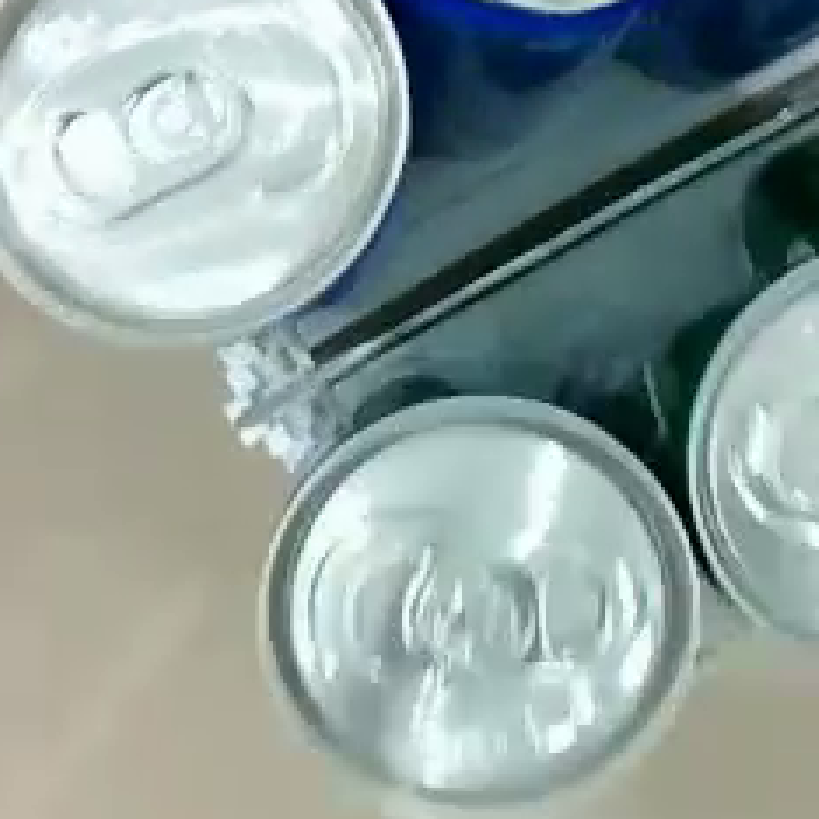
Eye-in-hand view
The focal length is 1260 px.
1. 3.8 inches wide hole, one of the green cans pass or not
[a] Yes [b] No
[a]
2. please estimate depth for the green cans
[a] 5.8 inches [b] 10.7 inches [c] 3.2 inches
[a]
